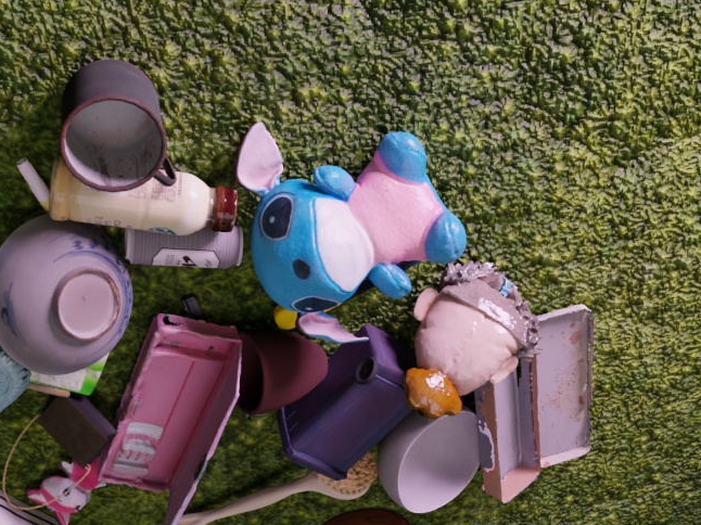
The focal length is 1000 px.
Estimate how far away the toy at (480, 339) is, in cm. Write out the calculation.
Opposite edges: (454, 263), (454, 413)
True size ~ 15.3 cm
Size in the image = 413 - 263 = 150 px
Depth = focal length * true size / size in the image = 1000 * 15.3 / 150 = 102.0 cm
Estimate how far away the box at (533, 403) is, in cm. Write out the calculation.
Opposite edges: (583, 305), (503, 502)
True size ~ 24.1 cm
Size in the image = sqrt((583 - 503)**2 + (502 - 305)**2) = 213 px
Depth = focal length * true size / size in the image = 1000 * 24.1 / 213 = 113.1 cm
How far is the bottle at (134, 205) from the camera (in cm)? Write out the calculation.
Opposite edges: (49, 187), (236, 210)
True size ~ 16.6 cm
Size in the image = sqrt((236 - 49)**2 + (210 - 187)**2) = 188 px
Depth = focal length * true size / size in the image = 1000 * 16.6 / 188 = 88.3 cm
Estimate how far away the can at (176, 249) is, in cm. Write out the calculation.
Opposite edges: (125, 250), (243, 247)
True size ~ 11.1 cm
Size in the image = sqrt((243 - 125)**2 + (250 - 247)**2) = 118 px
Depth = focal length * true size / size in the image = 1000 * 11.1 / 118 = 94.1 cm
